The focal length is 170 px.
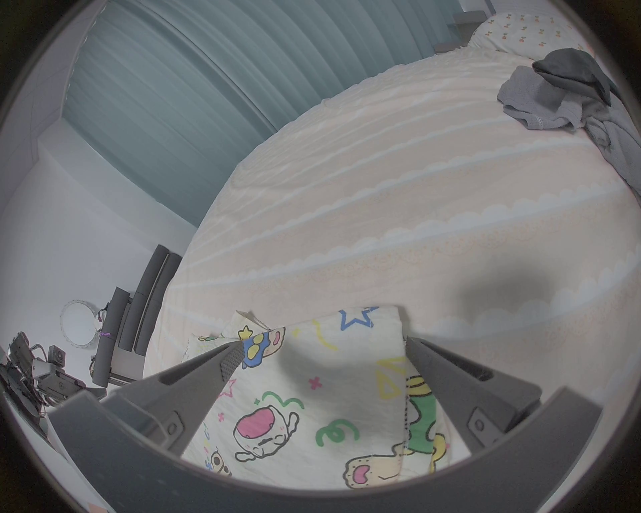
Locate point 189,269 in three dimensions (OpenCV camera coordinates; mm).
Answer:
(-445, 41, 501)

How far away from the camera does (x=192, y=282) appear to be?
0.413m

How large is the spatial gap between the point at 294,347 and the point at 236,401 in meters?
0.065

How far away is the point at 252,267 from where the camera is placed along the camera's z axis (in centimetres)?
25.4

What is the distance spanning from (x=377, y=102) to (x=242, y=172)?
0.711m

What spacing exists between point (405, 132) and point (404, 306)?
252 millimetres

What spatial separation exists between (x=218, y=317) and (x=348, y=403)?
24.9 cm

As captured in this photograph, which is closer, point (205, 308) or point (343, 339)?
point (343, 339)

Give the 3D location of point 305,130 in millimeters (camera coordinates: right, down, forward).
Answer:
(-52, -446, 526)

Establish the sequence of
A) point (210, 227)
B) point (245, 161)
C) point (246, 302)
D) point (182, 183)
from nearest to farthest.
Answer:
point (246, 302) < point (210, 227) < point (245, 161) < point (182, 183)

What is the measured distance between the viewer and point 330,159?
0.289 meters

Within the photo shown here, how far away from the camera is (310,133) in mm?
463

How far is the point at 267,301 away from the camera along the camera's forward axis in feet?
0.647

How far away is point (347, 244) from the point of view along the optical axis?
0.559 ft

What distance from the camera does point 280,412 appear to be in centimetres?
8.1

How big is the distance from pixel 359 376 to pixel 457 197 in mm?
160

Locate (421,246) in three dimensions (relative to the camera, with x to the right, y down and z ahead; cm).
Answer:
(8.1, -0.8, 12.6)

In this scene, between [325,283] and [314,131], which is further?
[314,131]

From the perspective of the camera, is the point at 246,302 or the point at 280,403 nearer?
the point at 280,403

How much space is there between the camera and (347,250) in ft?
0.546

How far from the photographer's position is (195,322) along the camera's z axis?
0.949 feet

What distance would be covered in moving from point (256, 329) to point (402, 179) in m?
0.233

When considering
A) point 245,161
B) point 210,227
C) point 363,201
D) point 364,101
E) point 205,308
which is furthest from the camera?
point 245,161
